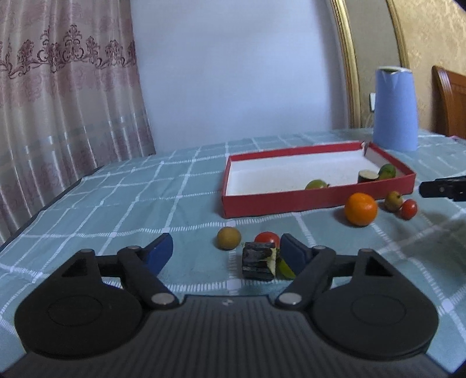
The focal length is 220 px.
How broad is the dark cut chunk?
1.2 in
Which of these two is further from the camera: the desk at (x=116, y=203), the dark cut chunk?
The desk
